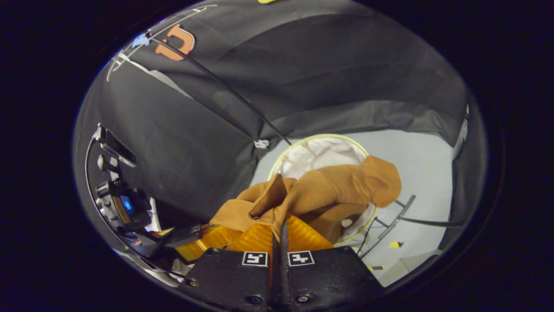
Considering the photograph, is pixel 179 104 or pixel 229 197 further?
pixel 229 197

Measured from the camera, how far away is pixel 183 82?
0.605 meters

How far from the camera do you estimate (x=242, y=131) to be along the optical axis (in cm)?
103.5

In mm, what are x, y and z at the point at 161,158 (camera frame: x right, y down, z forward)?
(-878, -8, 770)

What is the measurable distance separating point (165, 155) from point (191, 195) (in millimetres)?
437

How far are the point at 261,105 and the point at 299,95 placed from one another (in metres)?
0.259

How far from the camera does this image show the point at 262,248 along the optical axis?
82 millimetres

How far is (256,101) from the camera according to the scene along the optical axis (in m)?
0.780

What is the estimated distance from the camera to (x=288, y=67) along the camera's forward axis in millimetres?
497

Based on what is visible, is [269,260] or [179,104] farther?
[179,104]

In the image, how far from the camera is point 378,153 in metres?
0.575

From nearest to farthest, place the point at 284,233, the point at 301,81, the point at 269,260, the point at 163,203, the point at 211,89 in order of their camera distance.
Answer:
the point at 269,260, the point at 284,233, the point at 301,81, the point at 211,89, the point at 163,203

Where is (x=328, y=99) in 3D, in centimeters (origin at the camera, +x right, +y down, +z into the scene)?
(27.0, -36.9, 66.0)

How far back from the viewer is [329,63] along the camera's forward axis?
432 millimetres

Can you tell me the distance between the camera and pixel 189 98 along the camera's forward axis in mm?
730

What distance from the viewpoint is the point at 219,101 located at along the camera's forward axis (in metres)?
0.792

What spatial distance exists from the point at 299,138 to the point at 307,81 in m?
0.443

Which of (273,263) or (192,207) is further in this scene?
(192,207)

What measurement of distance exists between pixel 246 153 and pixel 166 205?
2.820 feet

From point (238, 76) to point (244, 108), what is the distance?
29.5 centimetres

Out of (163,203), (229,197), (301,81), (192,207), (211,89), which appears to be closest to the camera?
(301,81)

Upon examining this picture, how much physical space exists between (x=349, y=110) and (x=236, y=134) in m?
0.810

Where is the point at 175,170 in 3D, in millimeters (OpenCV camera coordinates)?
(-796, 102, 861)
